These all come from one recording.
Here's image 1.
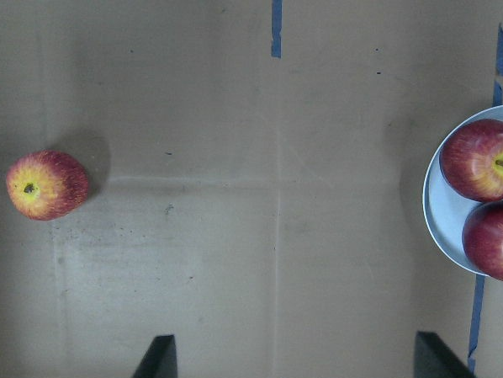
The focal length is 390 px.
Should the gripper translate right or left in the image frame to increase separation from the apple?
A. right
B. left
A
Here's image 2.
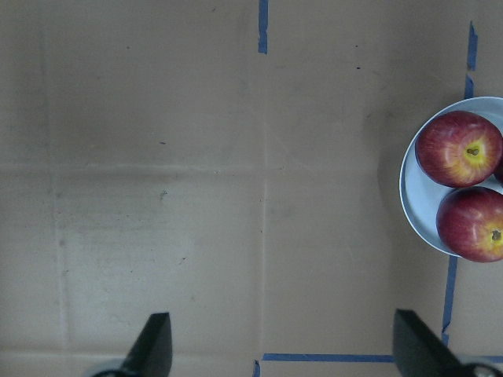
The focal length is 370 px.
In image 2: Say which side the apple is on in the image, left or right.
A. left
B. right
B
